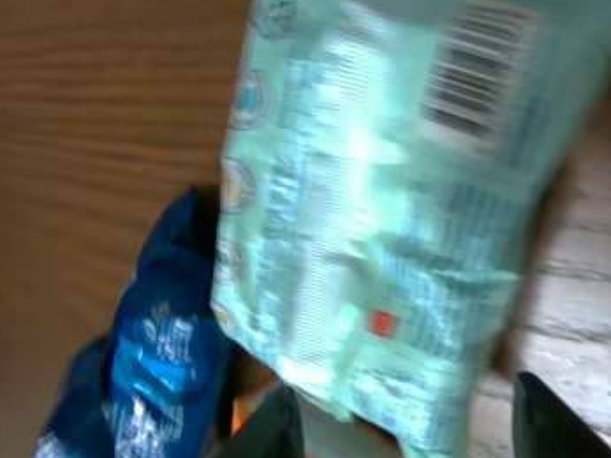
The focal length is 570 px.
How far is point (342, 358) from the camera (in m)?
0.127
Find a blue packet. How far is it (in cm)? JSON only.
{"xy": [120, 446], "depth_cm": 18.4}
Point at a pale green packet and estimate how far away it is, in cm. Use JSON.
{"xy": [434, 55], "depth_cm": 10.1}
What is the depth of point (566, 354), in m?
0.139
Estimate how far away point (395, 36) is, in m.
0.102
